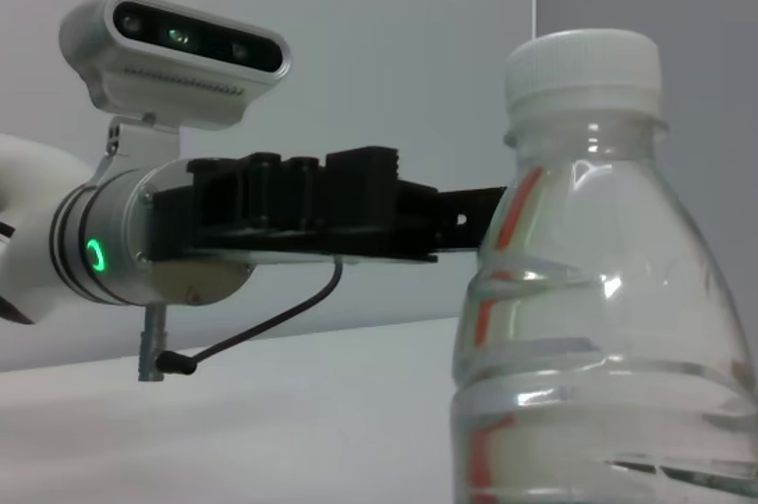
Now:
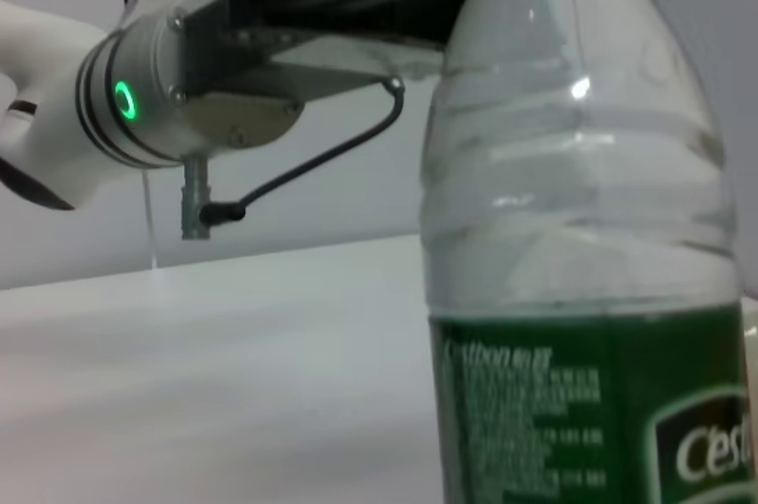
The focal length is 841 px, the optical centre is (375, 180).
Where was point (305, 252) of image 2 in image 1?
[288, 347]
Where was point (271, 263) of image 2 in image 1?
[253, 358]
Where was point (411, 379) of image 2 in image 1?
[383, 486]
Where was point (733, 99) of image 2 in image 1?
[702, 212]
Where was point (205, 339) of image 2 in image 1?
[182, 438]
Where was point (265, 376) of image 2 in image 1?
[239, 479]
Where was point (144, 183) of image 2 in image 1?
hidden
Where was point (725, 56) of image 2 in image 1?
[694, 171]
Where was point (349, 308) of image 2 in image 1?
[327, 408]
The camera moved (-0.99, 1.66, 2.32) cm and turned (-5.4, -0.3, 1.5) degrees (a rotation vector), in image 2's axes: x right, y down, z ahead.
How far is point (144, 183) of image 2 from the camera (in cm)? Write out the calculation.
In image 1: hidden, so can't triangulate
Depth by eye ≈ 79.5 cm
